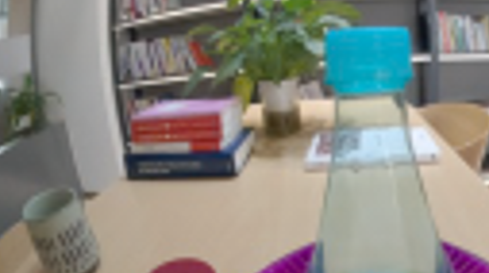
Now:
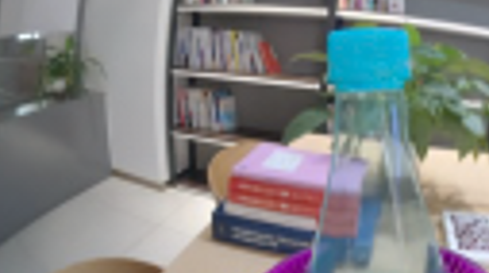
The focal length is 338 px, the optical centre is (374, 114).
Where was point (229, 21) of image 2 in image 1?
[160, 29]
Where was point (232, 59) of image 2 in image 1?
[168, 63]
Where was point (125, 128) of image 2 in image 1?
[88, 149]
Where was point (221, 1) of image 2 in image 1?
[151, 13]
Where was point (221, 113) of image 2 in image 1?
hidden
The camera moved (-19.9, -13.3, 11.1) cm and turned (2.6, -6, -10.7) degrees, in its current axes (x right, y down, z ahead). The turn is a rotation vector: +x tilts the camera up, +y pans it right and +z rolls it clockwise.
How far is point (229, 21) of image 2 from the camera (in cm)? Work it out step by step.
Same point in image 1: (160, 29)
Lens distortion: too large to triangulate
Depth by eye: about 209.1 cm
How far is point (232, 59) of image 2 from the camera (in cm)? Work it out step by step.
Same point in image 1: (168, 63)
Lens distortion: too large to triangulate
Depth by eye: about 196.3 cm
